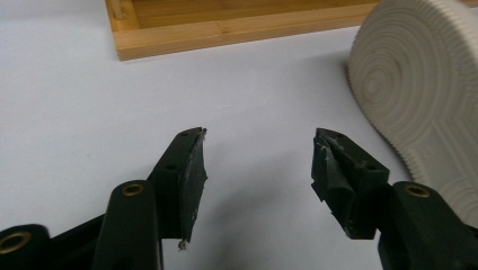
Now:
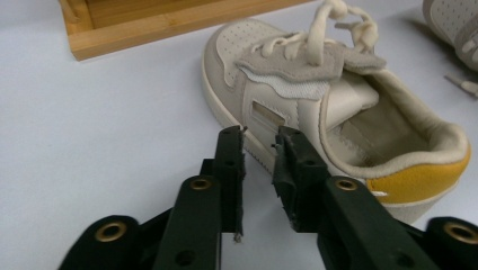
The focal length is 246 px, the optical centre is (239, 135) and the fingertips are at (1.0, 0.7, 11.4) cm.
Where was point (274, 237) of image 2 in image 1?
out of view
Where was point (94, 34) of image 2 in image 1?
[140, 33]
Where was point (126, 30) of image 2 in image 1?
[175, 34]
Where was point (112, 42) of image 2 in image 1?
[159, 44]
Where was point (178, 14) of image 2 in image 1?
[232, 22]
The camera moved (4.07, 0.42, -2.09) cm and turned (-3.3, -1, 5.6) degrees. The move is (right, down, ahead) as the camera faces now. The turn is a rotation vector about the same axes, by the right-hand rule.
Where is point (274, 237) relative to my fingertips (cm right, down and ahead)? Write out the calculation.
Match in image 1: out of view, so can't triangulate
Estimated depth ≈ 12.9 cm
Right of the camera = (x − centre x) × depth / focal length = (274 − 239) × 12.9 / 246 = 1.8 cm
Down from the camera = (y − centre y) × depth / focal length = (237 − 135) × 12.9 / 246 = 5.3 cm
Offset = (right, down, depth) − fingertips = (1.8, 5.3, 12.9) − (1.0, 0.7, 11.4) = (0.8, 4.6, 1.5) cm
Would the fingertips close on that exact spot? no
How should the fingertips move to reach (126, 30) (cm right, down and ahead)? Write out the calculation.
Match in image 1: (175, 34)
Lens distortion: small
With the camera's turn undone = (175, 34) rotated by (3.3, 1, -5.6) degrees = (168, 24)
Disparity in x = 168 − 126 = 42 px
Pixels from centre = 168 − 239 = -71 px
Depth = (focal length × move right − pixels from centre × move ahead) / disparity = (246 × 4.07 − (-71) × (-2.09)) / 42 = (1001.22 − 148.39) / 42 = 852.83 / 42 = 20.3 cm
Right of the camera = (x − centre x) × depth / focal length = (126 − 239) × 20.3 / 246 = -9.3 cm
Down from the camera = (y − centre y) × depth / focal length = (30 − 135) × 20.3 / 246 = -8.7 cm
Offset = (right, down, depth) − fingertips = (-9.3, -8.7, 20.3) − (1.0, 0.7, 11.4) = (-10.3, -9.4, 8.9) cm
Would the fingertips close on that exact spot? no
